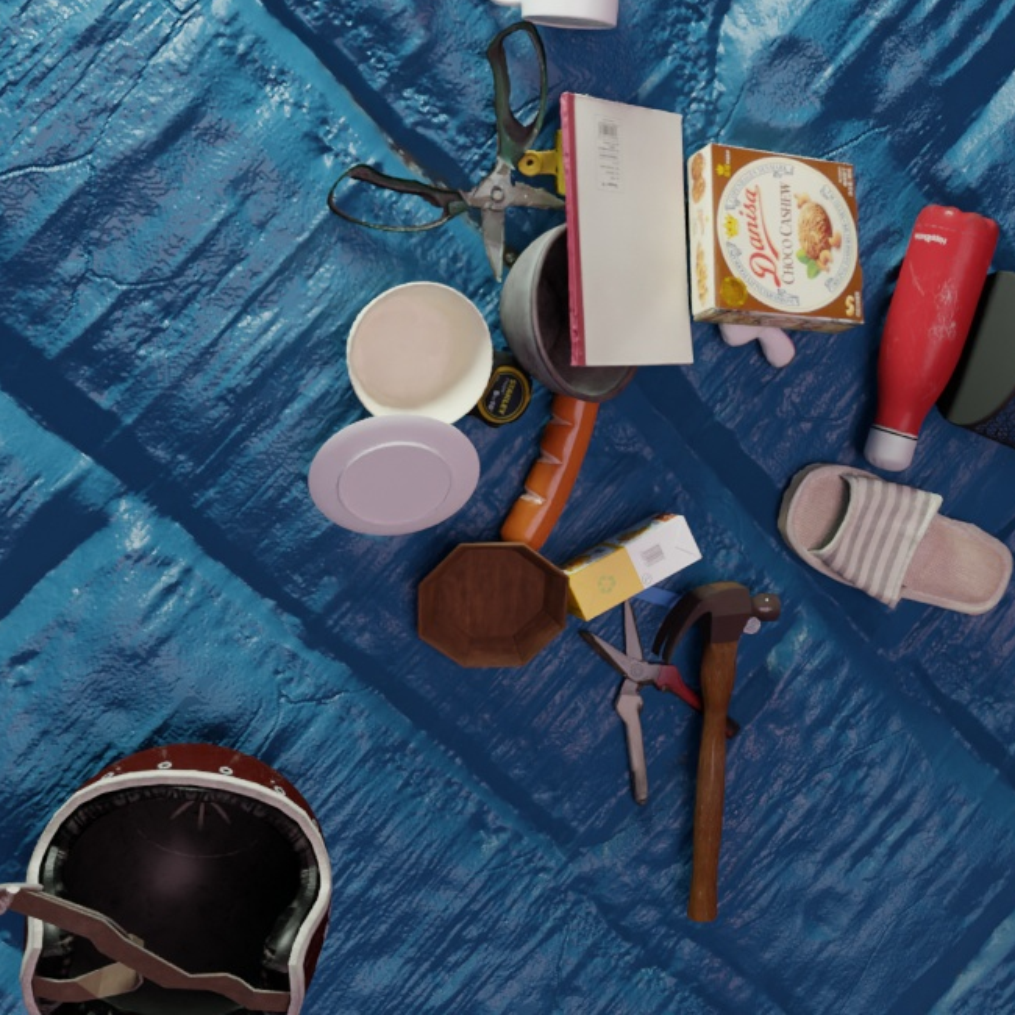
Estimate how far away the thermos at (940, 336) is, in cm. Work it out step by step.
Opposite edges: (962, 211), (883, 469)
Real span parallel to the image plane ≈ 24.4 cm
Span in pixels = √((962 − 883)² + (469 − 211)²) = 270 px
Focal length ≈ 1430 px
Depth = focal length × real span ÷ span in pixels = 1430 × 24.4 ÷ 270 = 129.2 cm
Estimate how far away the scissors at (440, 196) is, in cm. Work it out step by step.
Opposite edges: (331, 213), (536, 26)
Real span parallel to the image plane ≈ 21.6 cm
Span in pixels = √((536 − 331)² + (213 − 26)²) = 277 px
Depth = focal length × real span ÷ span in pixels = 1430 × 21.6 ÷ 277 = 111.5 cm
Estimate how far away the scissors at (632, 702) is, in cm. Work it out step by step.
Opposite edges: (585, 630), (644, 803)
Real span parallel to the image plane ≈ 16.6 cm
Span in pixels = √((644 − 585)² + (803 − 630)²) = 183 px
Depth = focal length × real span ÷ span in pixels = 1430 × 16.6 ÷ 183 = 129.7 cm
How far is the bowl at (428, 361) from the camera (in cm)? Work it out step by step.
Opposite edges: (345, 351), (492, 351)
Real span parallel to the image plane ≈ 11.5 cm
Span in pixels = 492 − 345 = 147 px
Depth = focal length × real span ÷ span in pixels = 1430 × 11.5 ÷ 147 = 111.9 cm
